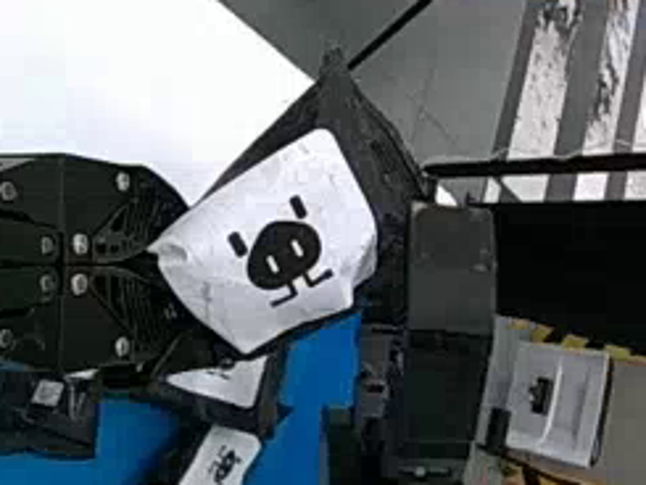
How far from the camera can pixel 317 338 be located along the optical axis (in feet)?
1.710

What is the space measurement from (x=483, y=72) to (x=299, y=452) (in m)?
1.995

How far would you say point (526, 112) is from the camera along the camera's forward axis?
244.5 cm

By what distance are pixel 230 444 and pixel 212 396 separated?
50mm

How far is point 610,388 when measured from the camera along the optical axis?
7.054 ft

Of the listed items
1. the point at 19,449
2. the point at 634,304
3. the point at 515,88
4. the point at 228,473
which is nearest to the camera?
the point at 19,449

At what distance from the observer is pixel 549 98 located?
2612 millimetres

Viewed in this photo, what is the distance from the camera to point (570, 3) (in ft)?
9.061

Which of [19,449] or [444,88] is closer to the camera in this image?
[19,449]

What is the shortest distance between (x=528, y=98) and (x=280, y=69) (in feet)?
7.261

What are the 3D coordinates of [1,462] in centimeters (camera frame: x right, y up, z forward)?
(-19.5, -13.4, 35.7)

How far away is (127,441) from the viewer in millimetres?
414

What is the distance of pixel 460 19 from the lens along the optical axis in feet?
6.767

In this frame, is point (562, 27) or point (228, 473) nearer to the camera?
point (228, 473)

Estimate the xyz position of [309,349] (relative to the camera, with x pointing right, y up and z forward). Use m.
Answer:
(-0.011, -0.098, 0.521)

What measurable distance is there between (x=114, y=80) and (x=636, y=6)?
13.021ft

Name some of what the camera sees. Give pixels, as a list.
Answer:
- black packet [267, 249]

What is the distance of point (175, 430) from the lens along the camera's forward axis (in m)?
0.437
